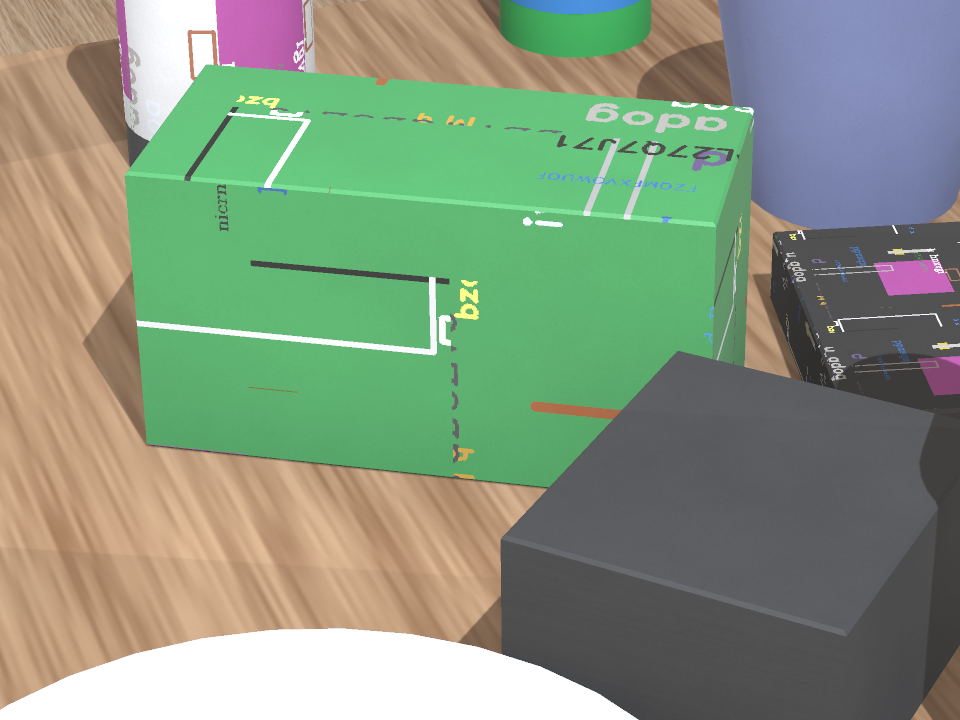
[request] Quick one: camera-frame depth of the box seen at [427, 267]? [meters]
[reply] 0.671 meters
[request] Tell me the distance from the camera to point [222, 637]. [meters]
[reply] 0.602 meters
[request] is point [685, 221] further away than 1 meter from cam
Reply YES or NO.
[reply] NO
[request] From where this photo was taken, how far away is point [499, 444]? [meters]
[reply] 0.691 meters
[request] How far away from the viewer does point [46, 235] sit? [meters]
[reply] 0.814 meters
